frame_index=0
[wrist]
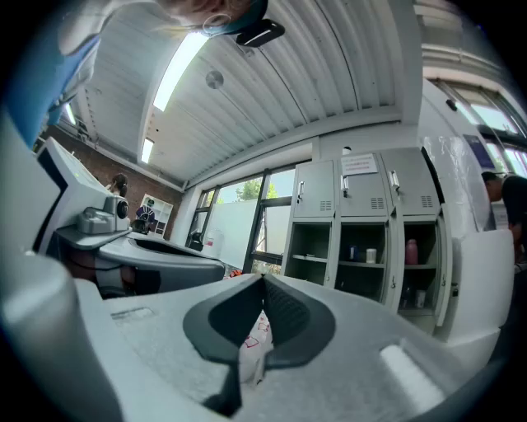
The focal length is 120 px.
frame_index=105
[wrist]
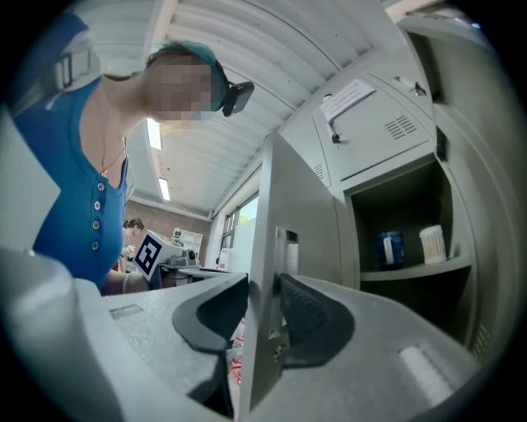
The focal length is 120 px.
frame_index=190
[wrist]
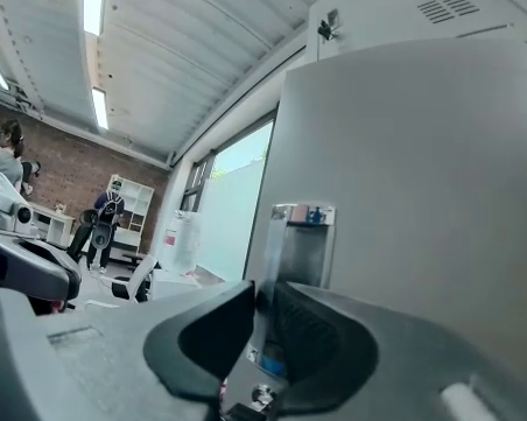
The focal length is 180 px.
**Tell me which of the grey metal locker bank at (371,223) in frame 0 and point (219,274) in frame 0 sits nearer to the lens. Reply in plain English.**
Closer: point (219,274) in frame 0

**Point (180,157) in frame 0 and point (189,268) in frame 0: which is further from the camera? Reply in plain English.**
Point (180,157) in frame 0 is the more distant one.

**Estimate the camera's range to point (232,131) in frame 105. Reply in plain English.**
Maybe 172 cm.

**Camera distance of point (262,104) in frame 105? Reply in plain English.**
132 cm.

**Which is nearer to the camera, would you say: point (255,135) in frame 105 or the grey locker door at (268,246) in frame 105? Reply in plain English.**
The grey locker door at (268,246) in frame 105 is the nearer one.

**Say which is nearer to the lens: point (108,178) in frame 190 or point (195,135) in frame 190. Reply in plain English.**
Going with point (195,135) in frame 190.

